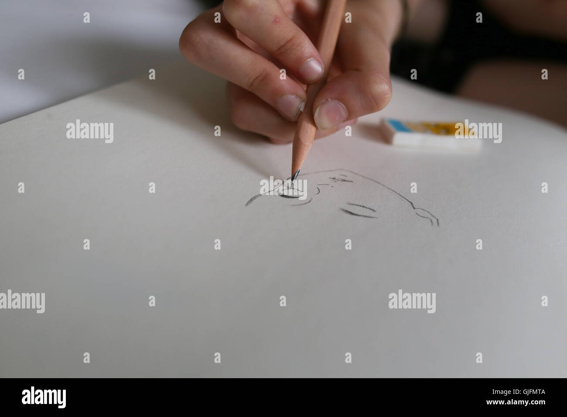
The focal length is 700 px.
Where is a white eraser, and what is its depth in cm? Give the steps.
Pixel: (427, 135)
Edges: (380, 128), (481, 143)
Size in pixels = √((481 − 380)² + (143 − 128)²) = 102 px
Actual size ≈ 4.2 cm
Depth = focal length × actual size / size in pixels = 700 × 4.2 / 102 = 28.8 cm
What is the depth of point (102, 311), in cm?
19.8
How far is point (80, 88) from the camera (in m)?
0.298
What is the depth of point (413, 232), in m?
0.233
